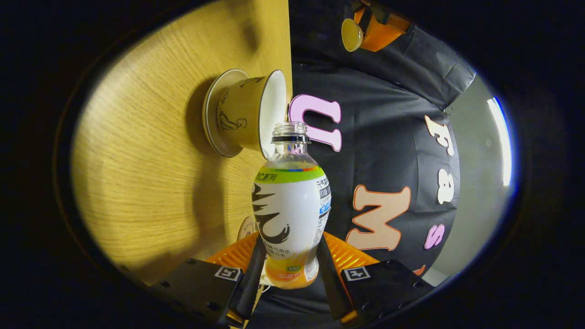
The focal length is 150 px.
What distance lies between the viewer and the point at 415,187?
57.2 centimetres

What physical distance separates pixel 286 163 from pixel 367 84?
38.02 inches

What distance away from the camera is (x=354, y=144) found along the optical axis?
658mm

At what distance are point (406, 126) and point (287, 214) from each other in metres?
0.93

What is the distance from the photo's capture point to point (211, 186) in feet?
0.38

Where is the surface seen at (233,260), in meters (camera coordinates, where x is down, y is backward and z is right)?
(0.073, -0.076, -0.042)

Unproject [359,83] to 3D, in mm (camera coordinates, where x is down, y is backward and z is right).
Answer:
(-597, -701, 410)

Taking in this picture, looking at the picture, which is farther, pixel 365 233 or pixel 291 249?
pixel 365 233

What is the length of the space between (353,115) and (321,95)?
22.3 cm

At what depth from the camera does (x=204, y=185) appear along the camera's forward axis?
104mm

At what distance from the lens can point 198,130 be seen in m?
0.09

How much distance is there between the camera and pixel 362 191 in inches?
23.30

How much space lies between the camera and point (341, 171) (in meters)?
0.64

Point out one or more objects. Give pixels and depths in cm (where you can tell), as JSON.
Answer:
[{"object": "teacup", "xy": [249, 114], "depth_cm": 7.4}, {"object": "uncapped water bottle", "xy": [291, 201]}]

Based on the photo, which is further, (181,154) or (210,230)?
(210,230)

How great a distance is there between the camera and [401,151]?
24.31 inches

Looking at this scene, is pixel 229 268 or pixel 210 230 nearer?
pixel 229 268

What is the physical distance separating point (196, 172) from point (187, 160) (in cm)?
1.5
